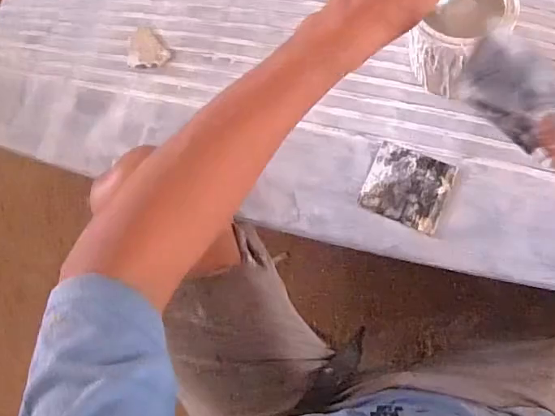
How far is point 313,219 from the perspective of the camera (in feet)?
1.780

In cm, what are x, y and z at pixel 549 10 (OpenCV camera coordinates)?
(32.1, -24.2, 50.4)

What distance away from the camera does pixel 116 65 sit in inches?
25.63

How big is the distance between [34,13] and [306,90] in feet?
2.139

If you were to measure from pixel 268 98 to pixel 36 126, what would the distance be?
0.526m

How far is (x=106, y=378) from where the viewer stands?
0.784ft

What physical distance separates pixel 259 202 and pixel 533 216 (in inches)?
11.87

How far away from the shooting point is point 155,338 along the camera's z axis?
11.43 inches

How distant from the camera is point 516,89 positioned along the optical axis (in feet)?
1.097

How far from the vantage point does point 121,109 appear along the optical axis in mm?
643

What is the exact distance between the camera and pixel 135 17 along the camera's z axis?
2.156 feet

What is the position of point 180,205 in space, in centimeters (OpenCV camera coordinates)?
(-6.2, -0.1, 31.5)

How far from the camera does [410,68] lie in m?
0.538

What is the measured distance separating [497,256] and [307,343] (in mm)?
225

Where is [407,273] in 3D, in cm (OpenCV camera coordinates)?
(20.7, 10.7, 78.4)

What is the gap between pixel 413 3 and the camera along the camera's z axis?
12.72 inches
